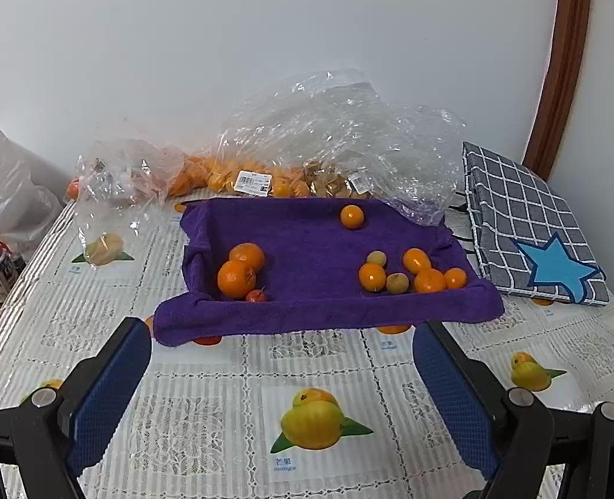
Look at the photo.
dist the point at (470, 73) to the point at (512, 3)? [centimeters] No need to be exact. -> 19 centimeters.
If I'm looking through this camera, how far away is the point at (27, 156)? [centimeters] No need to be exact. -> 57 centimeters.
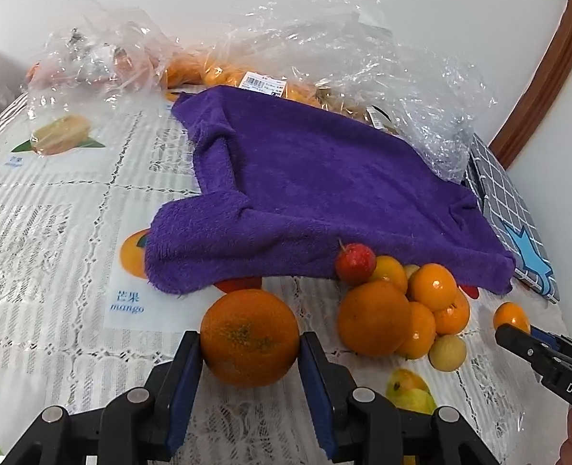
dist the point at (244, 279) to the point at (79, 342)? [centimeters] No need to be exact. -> 10 centimeters.
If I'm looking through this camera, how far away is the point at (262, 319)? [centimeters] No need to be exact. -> 10 centimeters.
